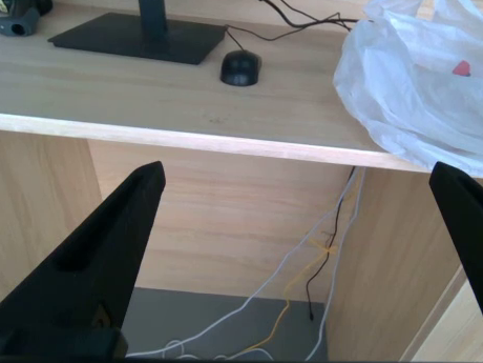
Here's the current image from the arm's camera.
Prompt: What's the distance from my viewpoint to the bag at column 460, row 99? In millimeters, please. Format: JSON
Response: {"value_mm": 251}

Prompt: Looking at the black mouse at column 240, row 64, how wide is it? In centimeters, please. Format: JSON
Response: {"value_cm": 4.7}

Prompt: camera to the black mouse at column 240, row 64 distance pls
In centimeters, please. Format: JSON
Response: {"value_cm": 42.1}

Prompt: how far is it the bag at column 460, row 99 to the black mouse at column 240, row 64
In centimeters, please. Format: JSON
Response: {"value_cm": 26.1}

